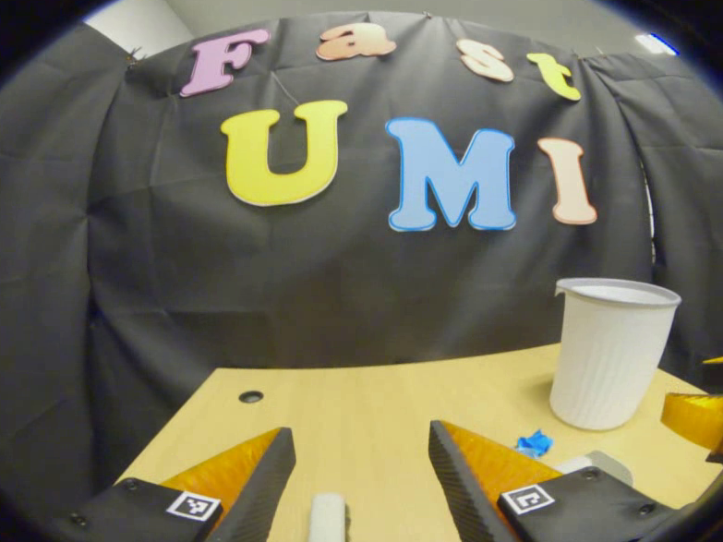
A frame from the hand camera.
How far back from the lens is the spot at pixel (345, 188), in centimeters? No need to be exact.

Maybe 65 cm.

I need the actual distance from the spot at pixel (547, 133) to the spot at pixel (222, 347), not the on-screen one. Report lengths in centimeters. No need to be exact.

About 109 cm apart.

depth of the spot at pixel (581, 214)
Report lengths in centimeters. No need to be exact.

I'd estimate 63 cm.

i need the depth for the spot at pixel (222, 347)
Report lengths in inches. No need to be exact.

The spot at pixel (222, 347) sits about 26 in away.

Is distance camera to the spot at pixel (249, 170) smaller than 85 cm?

Yes

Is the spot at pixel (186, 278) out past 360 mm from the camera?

Yes

